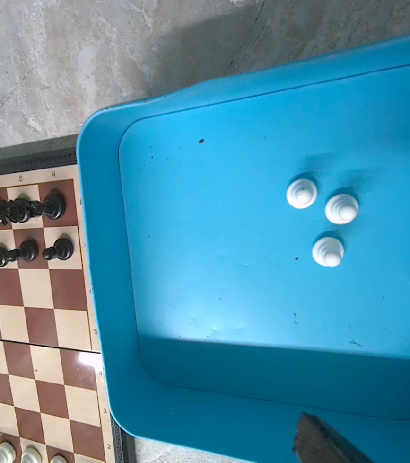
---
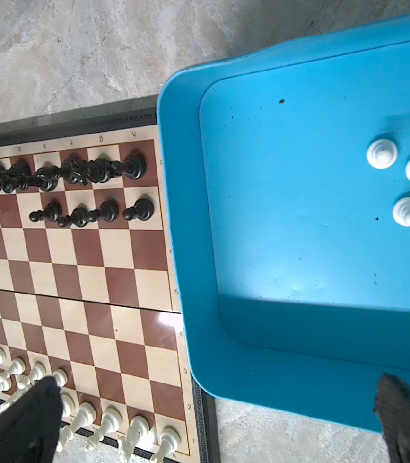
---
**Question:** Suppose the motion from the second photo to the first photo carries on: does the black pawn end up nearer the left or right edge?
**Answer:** left

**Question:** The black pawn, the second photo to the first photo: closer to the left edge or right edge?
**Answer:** left edge

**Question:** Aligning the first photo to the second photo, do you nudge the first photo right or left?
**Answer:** right

